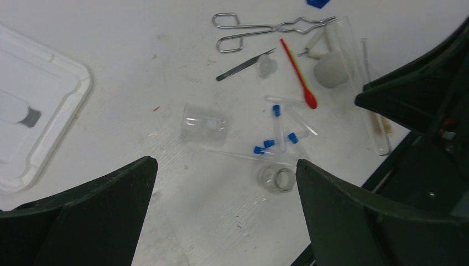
The left/right gap between the gripper fingers and the white lid measures 297 millimeters to the left.
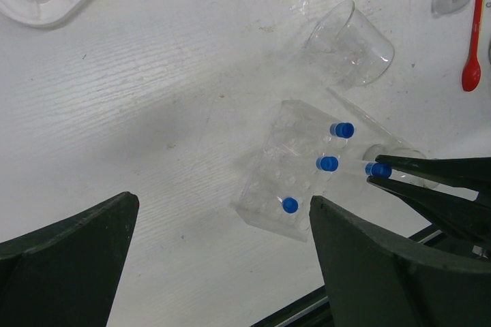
The left/right gap between the gripper fingers and the white lid measures 157 millimeters to the left.
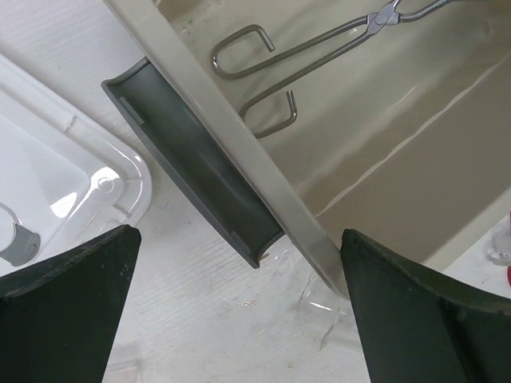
The left/right gap between the gripper fingers and the white lid located at <31, 181> measures 155 millimeters to the left.
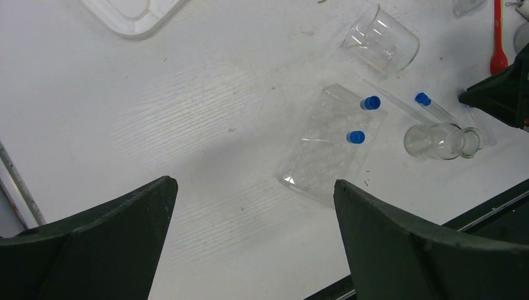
The left/right gap between the gripper fingers and the white lid measures 140 millimeters to the left.
